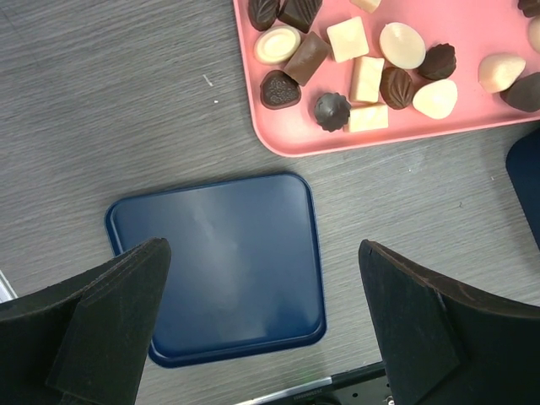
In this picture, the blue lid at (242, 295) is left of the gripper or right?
left
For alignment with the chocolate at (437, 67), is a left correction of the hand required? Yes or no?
no
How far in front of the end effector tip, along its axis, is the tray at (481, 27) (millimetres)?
199 millimetres
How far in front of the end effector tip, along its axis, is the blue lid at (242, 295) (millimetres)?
61 millimetres
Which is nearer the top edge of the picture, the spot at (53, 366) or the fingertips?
the fingertips
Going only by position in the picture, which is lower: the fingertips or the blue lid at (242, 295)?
the blue lid at (242, 295)
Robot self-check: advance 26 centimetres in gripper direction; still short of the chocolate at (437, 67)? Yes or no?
no
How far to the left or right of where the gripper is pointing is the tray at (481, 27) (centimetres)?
right: 17.7 centimetres
